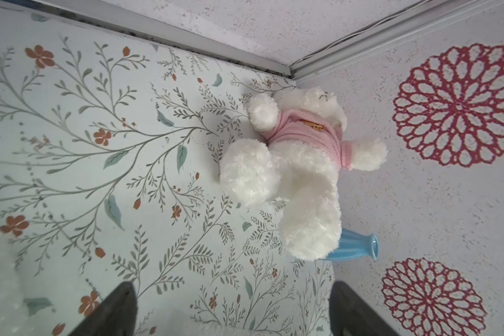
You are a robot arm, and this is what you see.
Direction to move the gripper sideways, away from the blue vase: left.
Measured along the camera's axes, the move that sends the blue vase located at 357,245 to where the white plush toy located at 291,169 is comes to 120 mm left, 120 mm up and 48 mm back.
